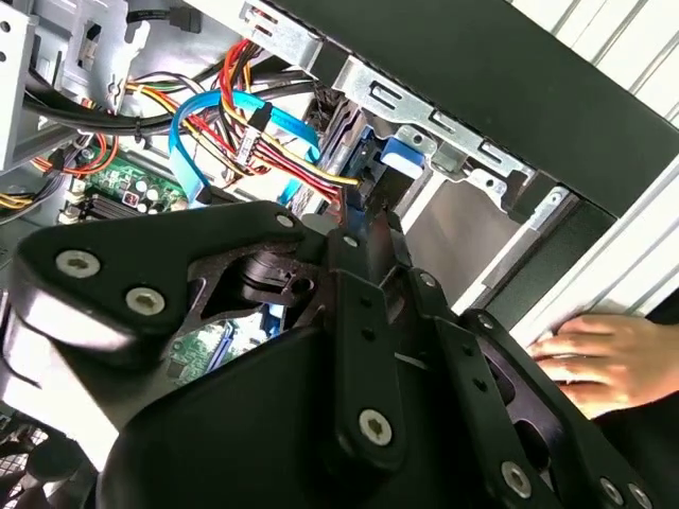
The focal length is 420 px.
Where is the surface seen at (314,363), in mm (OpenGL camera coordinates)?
(-5, -21, -81)

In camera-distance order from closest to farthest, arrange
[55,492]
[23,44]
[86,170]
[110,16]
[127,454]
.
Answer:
[127,454]
[23,44]
[110,16]
[86,170]
[55,492]

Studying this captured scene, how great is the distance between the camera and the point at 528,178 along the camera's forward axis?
0.533ft

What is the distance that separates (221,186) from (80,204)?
0.354 ft

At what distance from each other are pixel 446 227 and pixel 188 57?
215 mm

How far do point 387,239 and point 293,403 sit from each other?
0.081m

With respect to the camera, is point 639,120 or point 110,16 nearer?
point 639,120

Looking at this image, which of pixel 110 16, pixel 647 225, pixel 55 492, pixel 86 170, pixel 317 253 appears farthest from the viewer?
pixel 647 225

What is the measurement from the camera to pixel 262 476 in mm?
58

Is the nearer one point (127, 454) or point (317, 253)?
point (127, 454)

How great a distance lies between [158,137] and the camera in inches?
12.36

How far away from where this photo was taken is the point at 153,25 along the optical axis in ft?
0.915

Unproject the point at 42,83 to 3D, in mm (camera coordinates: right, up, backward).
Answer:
(-141, 81, -199)

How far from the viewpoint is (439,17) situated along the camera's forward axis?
0.130 m

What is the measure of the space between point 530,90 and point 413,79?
40mm

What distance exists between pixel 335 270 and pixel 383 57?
7.7cm

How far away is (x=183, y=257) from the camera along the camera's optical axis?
8.2cm

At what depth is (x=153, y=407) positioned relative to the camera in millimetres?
60

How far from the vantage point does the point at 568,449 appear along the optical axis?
0.286ft

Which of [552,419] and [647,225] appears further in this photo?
[647,225]

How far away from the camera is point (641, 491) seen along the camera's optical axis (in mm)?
83

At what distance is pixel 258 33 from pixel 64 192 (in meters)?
0.274

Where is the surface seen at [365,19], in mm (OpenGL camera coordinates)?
(9, 73, -130)
